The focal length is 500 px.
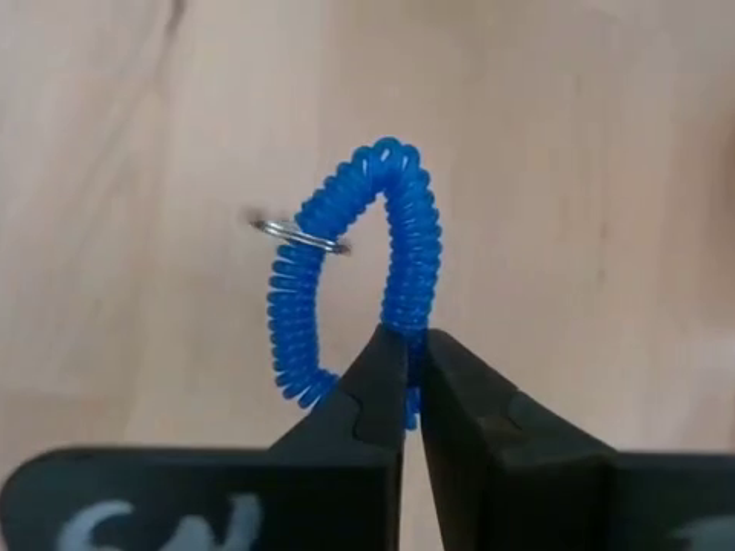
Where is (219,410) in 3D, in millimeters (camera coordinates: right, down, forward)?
(-47, 43, 157)

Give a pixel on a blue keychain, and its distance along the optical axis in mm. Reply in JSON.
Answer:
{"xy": [356, 267], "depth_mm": 171}

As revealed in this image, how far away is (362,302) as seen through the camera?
170 millimetres

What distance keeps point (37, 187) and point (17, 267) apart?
0.024m

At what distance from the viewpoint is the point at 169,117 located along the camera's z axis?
0.499 ft

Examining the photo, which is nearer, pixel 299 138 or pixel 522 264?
pixel 299 138

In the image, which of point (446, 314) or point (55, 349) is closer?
point (55, 349)

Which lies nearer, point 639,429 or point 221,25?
point 221,25

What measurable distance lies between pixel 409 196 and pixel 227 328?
0.085 meters

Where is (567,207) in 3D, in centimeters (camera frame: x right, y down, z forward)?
(7.7, -2.6, 19.3)

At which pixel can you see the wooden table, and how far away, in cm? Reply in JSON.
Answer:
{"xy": [58, 184], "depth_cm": 14.3}

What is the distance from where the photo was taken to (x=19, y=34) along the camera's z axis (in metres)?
0.140

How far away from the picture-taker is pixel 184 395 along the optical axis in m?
0.154

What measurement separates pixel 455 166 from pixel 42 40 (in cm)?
13.5

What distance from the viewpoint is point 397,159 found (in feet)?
0.323

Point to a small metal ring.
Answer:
[297, 236]

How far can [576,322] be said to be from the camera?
19.5 centimetres

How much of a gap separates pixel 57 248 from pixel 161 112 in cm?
5.1

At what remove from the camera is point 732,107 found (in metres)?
0.216

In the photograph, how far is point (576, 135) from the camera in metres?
0.193
